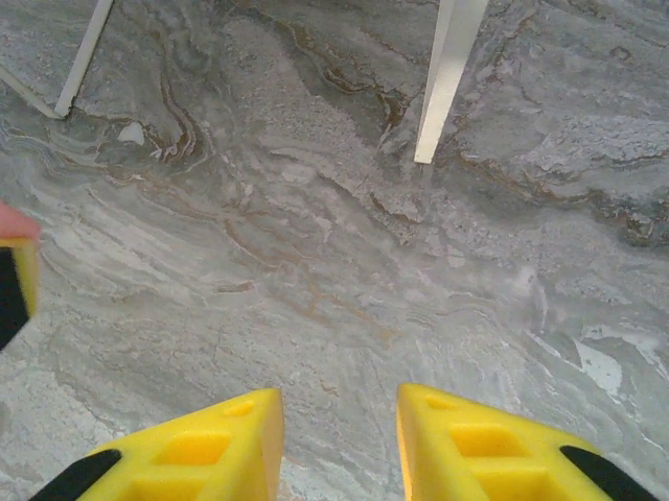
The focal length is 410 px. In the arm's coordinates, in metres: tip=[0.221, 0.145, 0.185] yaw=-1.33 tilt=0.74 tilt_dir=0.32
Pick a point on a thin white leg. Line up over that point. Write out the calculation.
Thin white leg: at (461, 16)
Where the gripper would land: (359, 386)
Gap right in the image: about 0.049 m
Gap up in the image: about 0.142 m
Image right, in the arm's axes = (cos(yaw), sin(yaw)) = (cos(-1.33), sin(-1.33)) = (0.238, -0.971)
Image up, in the arm's axes = (-sin(yaw), cos(yaw)) = (0.971, 0.238)
Move = gap right * image right + gap up * image up = 0.049 * (0.238, -0.971) + 0.142 * (0.971, 0.238) = (0.150, -0.014) m
Goal = tip + move = (0.221, 0.145) + (0.150, -0.014) = (0.371, 0.131) m
Length of the move = sqrt(0.150^2 + (-0.014)^2) = 0.151 m
Already lined up (within 0.02 m)? 0.151 >= 0.02, so no
